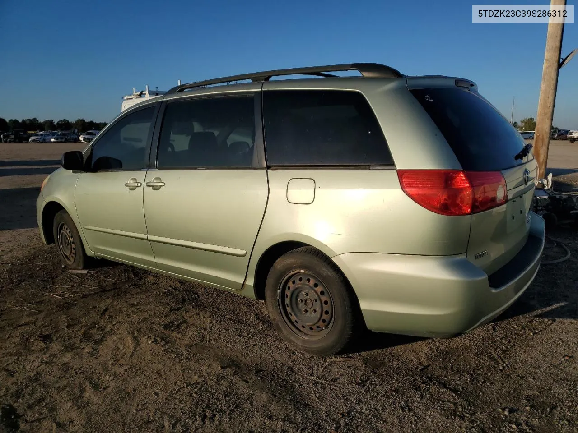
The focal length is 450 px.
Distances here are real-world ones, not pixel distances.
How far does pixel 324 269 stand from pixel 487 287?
0.95 metres

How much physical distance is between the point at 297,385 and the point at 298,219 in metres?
1.02

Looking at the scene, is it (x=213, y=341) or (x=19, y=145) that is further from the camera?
(x=19, y=145)

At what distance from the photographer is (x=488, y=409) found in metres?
2.43

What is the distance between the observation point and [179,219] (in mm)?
3635

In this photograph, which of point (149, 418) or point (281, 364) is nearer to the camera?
point (149, 418)

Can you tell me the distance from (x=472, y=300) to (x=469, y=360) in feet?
2.29

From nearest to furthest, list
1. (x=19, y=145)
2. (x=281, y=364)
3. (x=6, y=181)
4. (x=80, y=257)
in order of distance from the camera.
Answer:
(x=281, y=364) < (x=80, y=257) < (x=6, y=181) < (x=19, y=145)

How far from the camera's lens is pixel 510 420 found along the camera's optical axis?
2342mm

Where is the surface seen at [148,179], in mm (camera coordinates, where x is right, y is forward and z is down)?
(-1220, 3904, -319)

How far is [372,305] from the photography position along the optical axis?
2.71 metres

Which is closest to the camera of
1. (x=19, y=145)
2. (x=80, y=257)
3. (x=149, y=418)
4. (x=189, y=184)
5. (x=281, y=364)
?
(x=149, y=418)

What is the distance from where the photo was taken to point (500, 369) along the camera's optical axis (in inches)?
112

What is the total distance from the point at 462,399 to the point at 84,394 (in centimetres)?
221

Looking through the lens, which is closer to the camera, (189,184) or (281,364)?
(281,364)

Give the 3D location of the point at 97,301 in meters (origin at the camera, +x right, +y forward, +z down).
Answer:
(-1.78, 4.19, 0.79)

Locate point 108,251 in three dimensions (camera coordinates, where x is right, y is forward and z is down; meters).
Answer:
(-1.81, 4.50, 0.35)

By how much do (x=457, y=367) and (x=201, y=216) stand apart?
6.84ft

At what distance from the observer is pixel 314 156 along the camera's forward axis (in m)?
2.96

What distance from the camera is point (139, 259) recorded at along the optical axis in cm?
420

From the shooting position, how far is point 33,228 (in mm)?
7262

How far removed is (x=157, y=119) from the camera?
402 cm

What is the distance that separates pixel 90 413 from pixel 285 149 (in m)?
2.00
